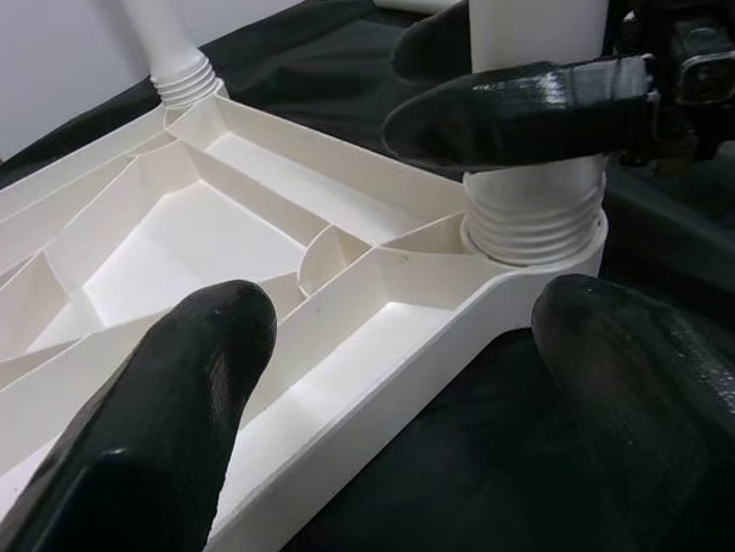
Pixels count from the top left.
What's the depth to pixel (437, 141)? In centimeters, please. Around 11.7 cm
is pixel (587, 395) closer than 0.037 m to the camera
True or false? False
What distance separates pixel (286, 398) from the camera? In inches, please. Around 7.4 in
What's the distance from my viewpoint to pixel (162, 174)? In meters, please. Around 0.325 m
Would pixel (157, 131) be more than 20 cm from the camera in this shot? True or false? True
